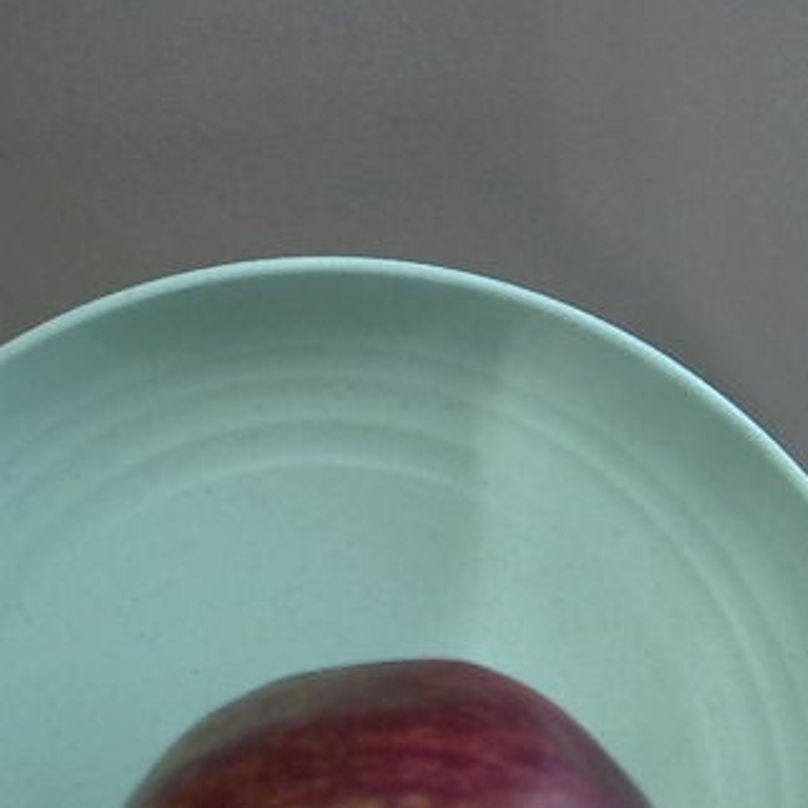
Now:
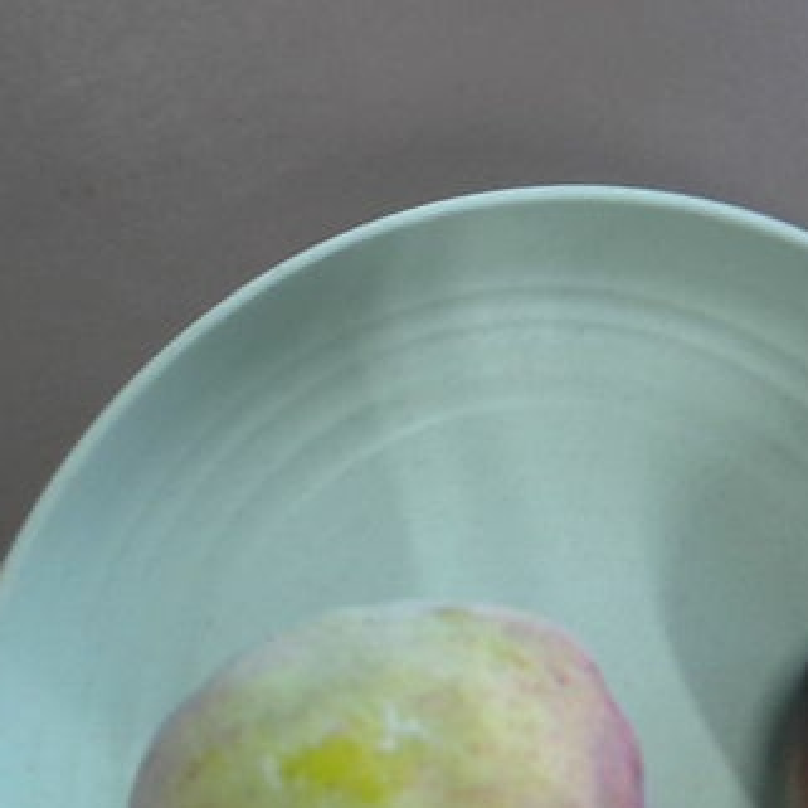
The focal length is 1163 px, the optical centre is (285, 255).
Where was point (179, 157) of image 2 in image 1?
[95, 138]
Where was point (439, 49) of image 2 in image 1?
[381, 77]
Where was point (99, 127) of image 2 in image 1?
[23, 92]
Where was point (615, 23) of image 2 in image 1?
[573, 85]
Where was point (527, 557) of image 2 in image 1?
[340, 606]
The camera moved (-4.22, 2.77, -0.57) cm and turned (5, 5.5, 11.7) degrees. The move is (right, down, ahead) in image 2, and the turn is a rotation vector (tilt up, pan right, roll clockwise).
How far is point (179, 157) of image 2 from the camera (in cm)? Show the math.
Match in image 1: (95, 138)
Lens distortion: small
Corrected for the turn = (95, 138) rotated by (-5, -5.5, -11.7) degrees = (-30, 291)
Parallax in x = -30 - 179 = -209 px
Pixels from centre = -30 - 285 = -315 px
Depth = (focal length × move right - pixels from centre × move ahead) / parallax = (1163 × (-4.22) - (-315) × (-0.57)) / (-209) = (-4907.86 - 179.55) / (-209) = -5087.41 / (-209) = 24.3 cm
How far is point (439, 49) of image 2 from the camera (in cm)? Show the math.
Match in image 1: (381, 77)
Lens distortion: small
Corrected for the turn = (381, 77) rotated by (-5, -5.5, -11.7) degrees = (242, 175)
Parallax in x = 242 - 439 = -197 px
Pixels from centre = 242 - 285 = -43 px
Depth = (focal length × move right - pixels from centre × move ahead) / parallax = (1163 × (-4.22) - (-43) × (-0.57)) / (-197) = (-4907.86 - 24.51) / (-197) = -4932.37 / (-197) = 25.0 cm
